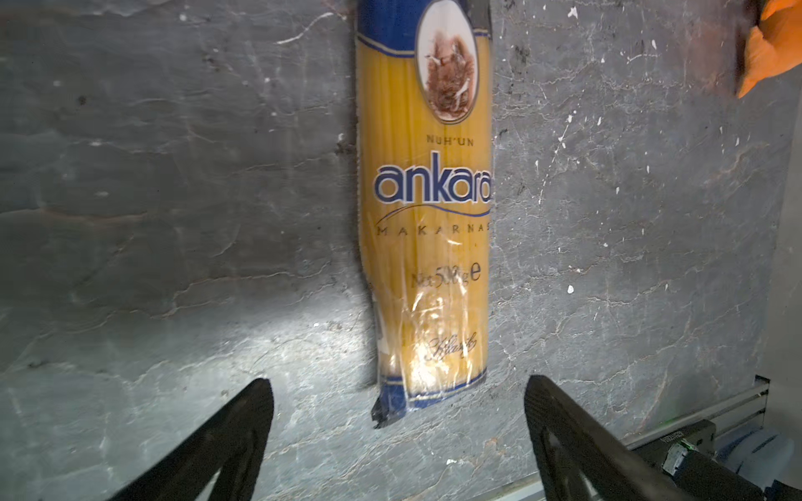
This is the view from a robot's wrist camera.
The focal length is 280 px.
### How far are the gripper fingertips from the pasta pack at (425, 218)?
7.8cm

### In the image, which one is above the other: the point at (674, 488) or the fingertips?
the fingertips

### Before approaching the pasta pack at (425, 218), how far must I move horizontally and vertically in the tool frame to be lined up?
right: 1.4cm; up: 3.3cm

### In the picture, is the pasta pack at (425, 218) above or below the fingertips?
above

